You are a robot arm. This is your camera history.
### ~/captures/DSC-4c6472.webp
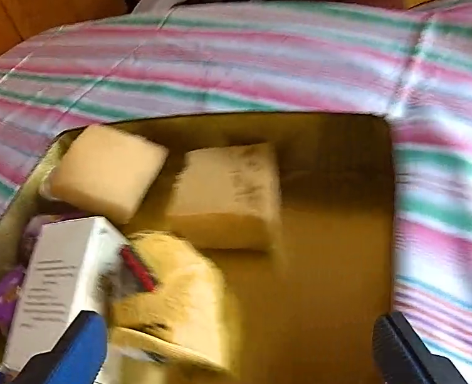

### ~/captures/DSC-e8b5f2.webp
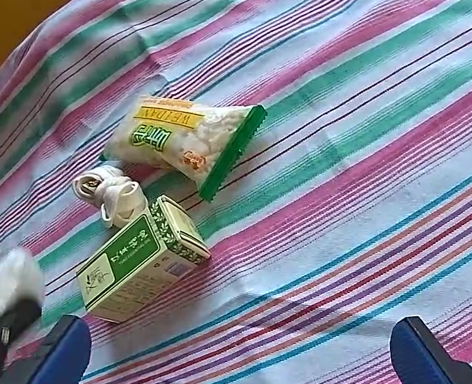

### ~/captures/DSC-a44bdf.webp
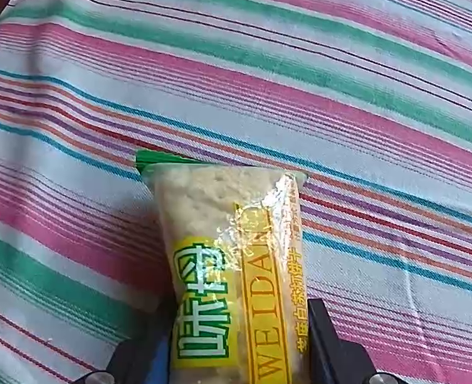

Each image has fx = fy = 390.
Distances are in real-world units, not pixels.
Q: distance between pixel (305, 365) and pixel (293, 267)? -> 2.6 centimetres
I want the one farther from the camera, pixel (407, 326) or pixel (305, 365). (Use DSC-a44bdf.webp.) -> pixel (407, 326)
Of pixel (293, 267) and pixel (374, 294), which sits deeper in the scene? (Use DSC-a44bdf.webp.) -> pixel (374, 294)
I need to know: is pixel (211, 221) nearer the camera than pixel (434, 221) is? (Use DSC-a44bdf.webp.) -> yes
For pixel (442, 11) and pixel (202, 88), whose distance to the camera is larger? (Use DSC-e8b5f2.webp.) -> pixel (202, 88)
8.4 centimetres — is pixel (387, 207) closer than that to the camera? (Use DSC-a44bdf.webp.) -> no
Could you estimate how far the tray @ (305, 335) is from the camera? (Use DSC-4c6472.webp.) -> 19.9 centimetres
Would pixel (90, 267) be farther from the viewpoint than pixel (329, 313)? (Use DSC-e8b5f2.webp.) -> yes
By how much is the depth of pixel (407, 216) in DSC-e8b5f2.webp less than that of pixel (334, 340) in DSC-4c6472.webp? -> 2.6 centimetres
